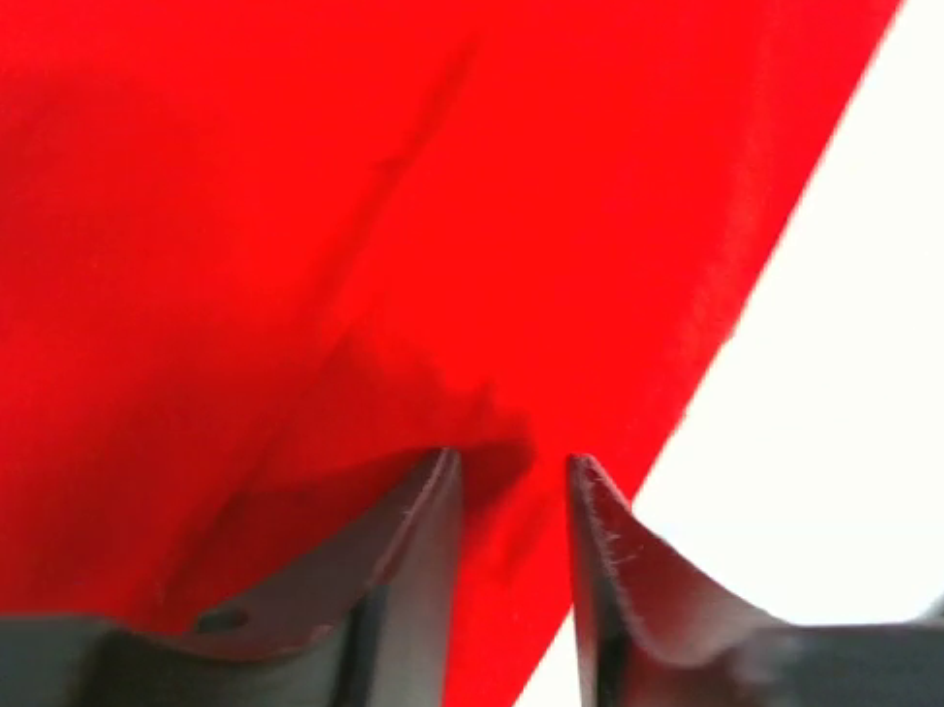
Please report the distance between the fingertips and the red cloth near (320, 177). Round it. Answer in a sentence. The red cloth near (320, 177) sits 7 cm from the gripper's fingertips.
